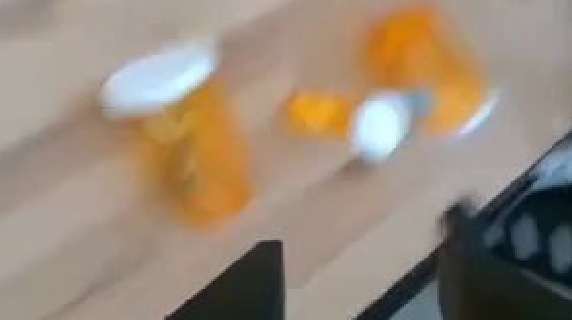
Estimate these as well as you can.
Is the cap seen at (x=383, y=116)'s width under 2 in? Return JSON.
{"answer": true}
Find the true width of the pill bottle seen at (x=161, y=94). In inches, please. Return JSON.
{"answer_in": 1.8}
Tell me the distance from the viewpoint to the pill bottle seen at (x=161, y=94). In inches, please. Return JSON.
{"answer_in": 9.3}
